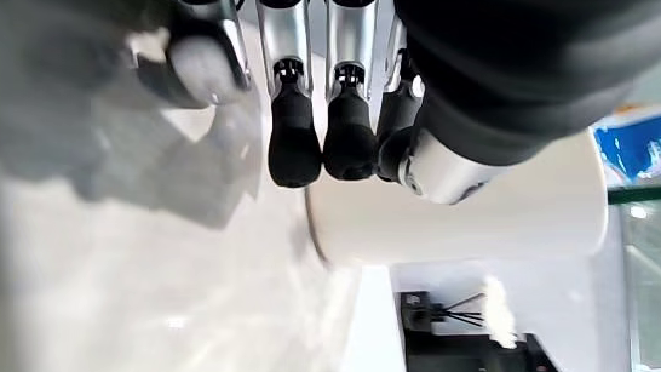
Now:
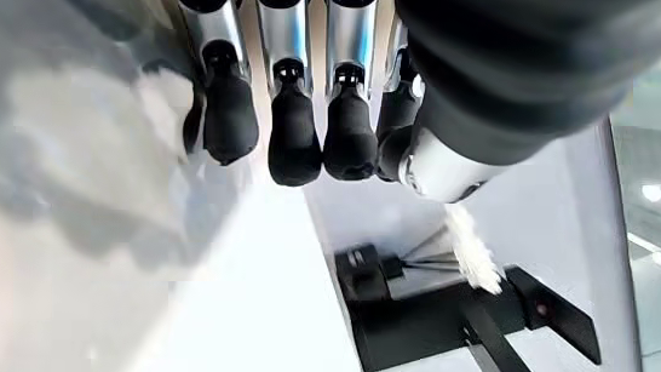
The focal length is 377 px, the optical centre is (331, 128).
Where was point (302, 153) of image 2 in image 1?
on the gripper
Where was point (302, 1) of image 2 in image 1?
on the gripper
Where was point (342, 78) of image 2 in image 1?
on the gripper
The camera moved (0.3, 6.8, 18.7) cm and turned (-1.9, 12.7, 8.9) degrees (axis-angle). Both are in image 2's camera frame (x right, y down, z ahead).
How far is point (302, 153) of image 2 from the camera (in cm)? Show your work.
Match in image 1: it moves with the camera, so can't triangulate
Depth ~ 12.8 cm
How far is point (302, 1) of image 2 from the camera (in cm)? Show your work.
Match in image 1: it moves with the camera, so can't triangulate
Depth ~ 12.6 cm
